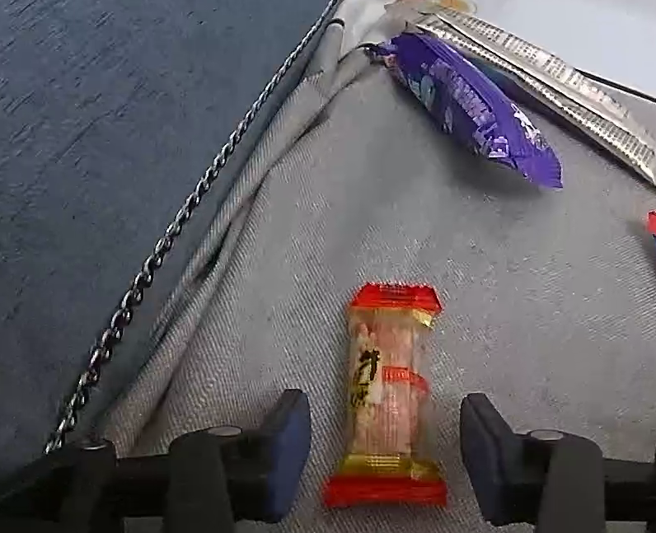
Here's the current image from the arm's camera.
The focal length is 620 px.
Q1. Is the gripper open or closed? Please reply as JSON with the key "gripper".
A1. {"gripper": "open"}

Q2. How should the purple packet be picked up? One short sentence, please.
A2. Grip it gently around the middle so the wrapper and its contents aren't crushed.

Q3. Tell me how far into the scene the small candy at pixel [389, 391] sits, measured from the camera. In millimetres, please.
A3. 166

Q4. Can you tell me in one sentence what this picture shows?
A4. A dark two-fingered gripper reaches over grey fabric towards a small red-and-gold wrapped snack, with a purple packet, a silvery wrapper and a metal chain also in view.

